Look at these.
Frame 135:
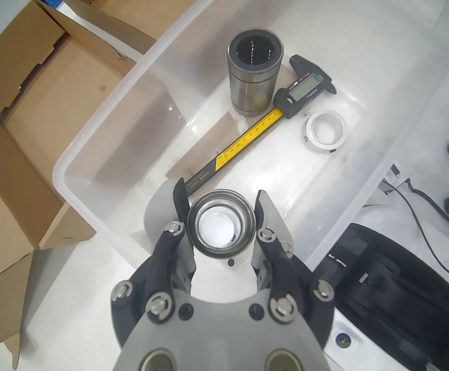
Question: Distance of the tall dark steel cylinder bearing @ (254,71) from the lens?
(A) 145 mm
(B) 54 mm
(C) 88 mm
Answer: A

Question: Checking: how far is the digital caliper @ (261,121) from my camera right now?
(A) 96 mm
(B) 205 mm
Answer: B

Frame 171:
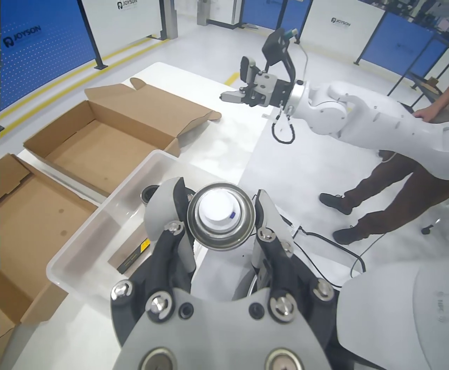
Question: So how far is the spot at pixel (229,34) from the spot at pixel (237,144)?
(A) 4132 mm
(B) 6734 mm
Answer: A

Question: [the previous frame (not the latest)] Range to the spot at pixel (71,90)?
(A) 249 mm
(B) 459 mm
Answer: A

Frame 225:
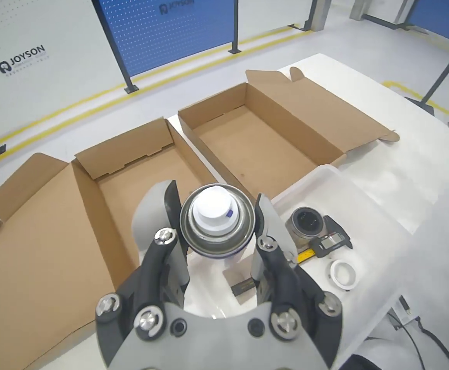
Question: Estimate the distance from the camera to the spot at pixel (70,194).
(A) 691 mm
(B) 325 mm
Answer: B

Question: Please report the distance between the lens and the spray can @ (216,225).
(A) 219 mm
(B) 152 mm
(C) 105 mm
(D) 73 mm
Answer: C

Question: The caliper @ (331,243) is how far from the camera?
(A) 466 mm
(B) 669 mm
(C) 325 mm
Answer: C

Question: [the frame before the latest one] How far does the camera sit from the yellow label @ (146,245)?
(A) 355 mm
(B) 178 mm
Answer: A

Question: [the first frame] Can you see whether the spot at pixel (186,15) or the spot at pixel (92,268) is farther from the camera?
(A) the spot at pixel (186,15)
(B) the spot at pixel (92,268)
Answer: B

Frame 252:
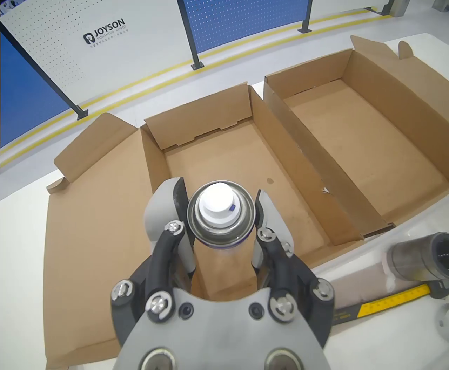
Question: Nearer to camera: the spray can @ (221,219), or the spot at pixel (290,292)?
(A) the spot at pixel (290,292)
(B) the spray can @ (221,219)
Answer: A

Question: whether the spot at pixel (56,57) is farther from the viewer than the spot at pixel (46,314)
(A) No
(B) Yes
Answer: B

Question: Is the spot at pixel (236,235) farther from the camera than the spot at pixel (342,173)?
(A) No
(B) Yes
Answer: A

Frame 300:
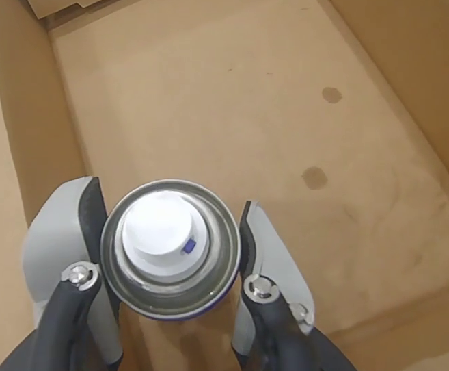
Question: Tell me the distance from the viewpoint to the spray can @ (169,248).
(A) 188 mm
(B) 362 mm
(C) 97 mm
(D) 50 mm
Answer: C

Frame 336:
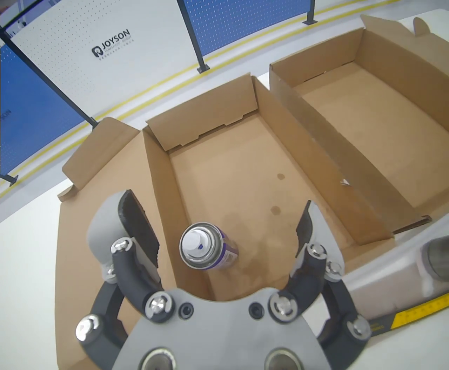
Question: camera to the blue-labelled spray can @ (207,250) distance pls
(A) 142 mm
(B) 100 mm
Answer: A

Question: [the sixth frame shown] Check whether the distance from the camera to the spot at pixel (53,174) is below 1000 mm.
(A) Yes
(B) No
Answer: B

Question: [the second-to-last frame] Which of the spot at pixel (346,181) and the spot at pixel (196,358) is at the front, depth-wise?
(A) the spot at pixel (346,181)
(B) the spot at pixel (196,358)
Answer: B

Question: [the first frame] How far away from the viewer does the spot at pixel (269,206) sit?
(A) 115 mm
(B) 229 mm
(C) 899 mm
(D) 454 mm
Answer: A

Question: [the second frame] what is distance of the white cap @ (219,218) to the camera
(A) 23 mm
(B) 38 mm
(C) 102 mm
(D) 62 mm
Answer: C

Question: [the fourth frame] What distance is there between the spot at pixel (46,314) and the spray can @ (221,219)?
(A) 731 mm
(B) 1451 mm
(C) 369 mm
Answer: C

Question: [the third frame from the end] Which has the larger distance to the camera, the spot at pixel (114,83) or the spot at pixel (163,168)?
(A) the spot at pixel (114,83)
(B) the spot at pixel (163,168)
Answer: A

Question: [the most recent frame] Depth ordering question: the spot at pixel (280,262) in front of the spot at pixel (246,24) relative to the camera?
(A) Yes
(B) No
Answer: A

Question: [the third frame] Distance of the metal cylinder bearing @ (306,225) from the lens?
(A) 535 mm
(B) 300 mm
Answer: B

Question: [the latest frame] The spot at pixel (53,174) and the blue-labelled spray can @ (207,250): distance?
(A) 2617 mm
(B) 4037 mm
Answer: A

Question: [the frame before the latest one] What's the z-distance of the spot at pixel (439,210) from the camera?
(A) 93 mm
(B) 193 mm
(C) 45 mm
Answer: B

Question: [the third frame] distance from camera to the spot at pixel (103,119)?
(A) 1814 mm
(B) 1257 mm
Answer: A

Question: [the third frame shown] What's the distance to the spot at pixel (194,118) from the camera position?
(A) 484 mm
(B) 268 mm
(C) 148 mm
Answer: A

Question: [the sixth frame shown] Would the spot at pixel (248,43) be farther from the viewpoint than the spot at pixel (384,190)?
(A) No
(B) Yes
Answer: B

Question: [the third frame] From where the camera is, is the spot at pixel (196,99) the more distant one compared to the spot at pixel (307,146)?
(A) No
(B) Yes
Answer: B

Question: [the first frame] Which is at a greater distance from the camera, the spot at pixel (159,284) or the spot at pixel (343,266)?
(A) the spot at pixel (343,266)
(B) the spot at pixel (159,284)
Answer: A

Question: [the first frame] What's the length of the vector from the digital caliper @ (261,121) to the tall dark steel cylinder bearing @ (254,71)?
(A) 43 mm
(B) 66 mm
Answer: B

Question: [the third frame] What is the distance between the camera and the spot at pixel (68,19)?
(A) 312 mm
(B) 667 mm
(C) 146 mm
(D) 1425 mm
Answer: D

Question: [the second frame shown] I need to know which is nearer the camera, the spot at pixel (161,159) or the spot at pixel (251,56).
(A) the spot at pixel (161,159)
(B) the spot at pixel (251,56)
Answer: A

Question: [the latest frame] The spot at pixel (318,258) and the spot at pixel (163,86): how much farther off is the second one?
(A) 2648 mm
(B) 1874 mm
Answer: B

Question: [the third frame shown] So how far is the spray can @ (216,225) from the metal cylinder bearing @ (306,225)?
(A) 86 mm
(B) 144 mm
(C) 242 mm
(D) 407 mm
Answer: C

